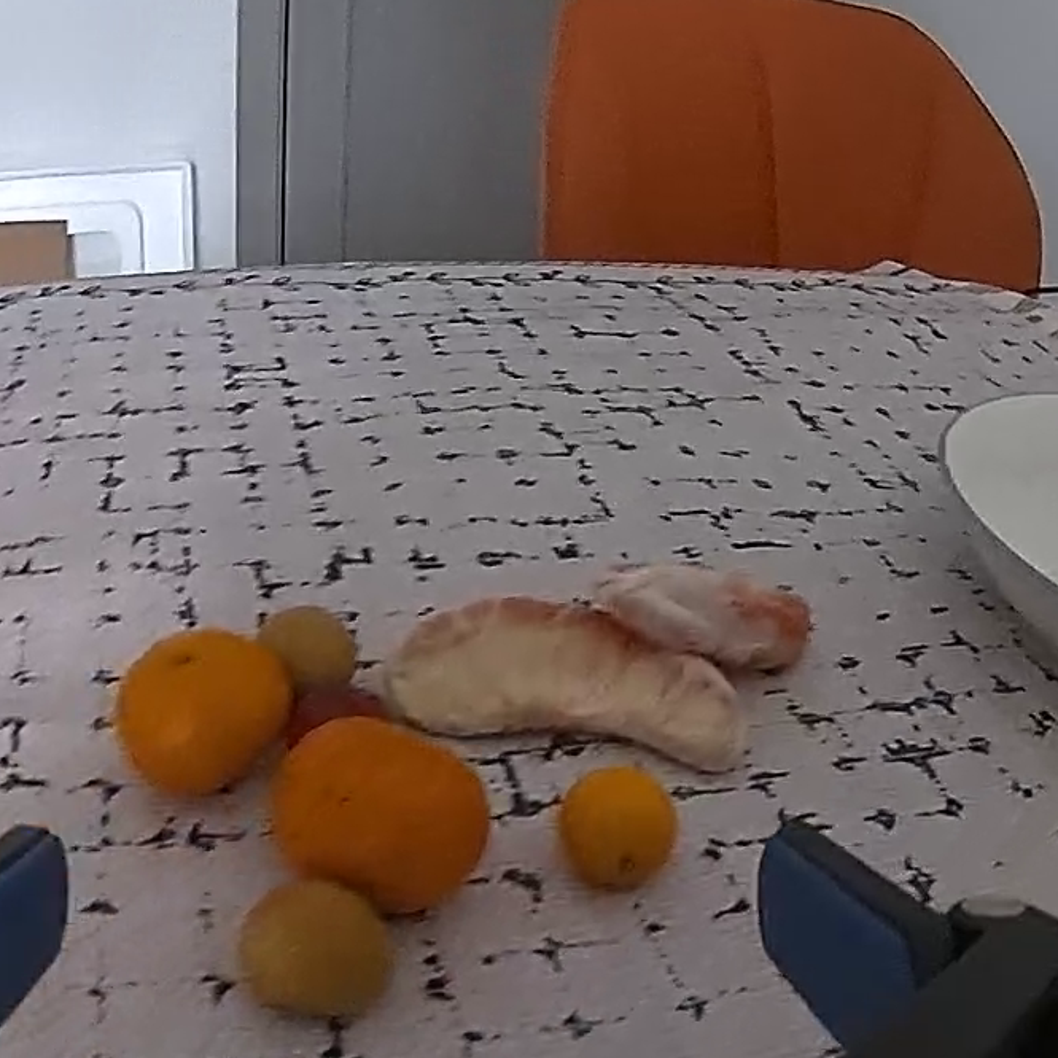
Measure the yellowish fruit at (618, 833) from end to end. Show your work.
Actual span ≈ 2.5 cm
Endpoints: (618, 767), (618, 890)
Span in the image = 890 - 767 = 123 px
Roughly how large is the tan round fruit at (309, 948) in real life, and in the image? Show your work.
Actual span ≈ 2.8 cm
Endpoints: (238, 944), (392, 953)
Span in the image = √((392 - 238)² + (953 - 944)²) = 154 px
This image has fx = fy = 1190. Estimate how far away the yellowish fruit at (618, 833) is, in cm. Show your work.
Distance from the camera = focal length × actual span / span in the image = 1190 × 2.5 / 123 = 24.2 cm
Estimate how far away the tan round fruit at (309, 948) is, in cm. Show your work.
Distance from the camera = focal length × actual span / span in the image = 1190 × 2.8 / 154 = 21.6 cm
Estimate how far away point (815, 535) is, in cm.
37.4
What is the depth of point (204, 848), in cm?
24.6
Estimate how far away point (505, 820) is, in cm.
25.7
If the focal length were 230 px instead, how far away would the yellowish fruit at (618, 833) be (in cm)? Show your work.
Distance from the camera = focal length × actual span / span in the image = 230 × 2.5 / 123 = 4.7 cm
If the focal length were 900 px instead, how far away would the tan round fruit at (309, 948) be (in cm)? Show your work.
Distance from the camera = focal length × actual span / span in the image = 900 × 2.8 / 154 = 16.4 cm
